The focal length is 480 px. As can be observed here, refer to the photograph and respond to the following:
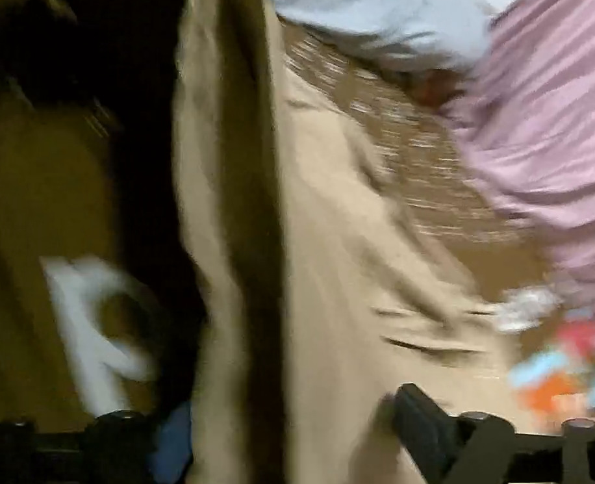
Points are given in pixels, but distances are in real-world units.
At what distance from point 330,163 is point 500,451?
378 millimetres

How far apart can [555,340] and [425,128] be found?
0.528m

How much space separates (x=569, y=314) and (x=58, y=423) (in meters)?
1.070

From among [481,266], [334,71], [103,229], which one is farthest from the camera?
[334,71]

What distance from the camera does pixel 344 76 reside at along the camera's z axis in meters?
0.876

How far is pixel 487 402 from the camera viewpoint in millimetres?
401

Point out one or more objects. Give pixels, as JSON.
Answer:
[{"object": "tan garment", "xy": [323, 246]}]

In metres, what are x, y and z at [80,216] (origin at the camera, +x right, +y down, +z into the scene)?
(-0.096, -0.013, 0.201)

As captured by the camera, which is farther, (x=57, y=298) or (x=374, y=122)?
(x=374, y=122)

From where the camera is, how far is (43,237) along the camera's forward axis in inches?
7.36

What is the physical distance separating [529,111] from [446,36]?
0.392 m

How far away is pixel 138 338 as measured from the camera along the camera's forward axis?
19.0 cm

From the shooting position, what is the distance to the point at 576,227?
1.127 metres

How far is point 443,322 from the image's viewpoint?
1.248 ft

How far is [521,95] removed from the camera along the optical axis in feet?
4.125

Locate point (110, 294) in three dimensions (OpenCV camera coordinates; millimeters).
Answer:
(-78, 21, 192)

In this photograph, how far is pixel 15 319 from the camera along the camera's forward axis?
165 mm

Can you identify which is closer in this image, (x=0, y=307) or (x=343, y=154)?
(x=0, y=307)
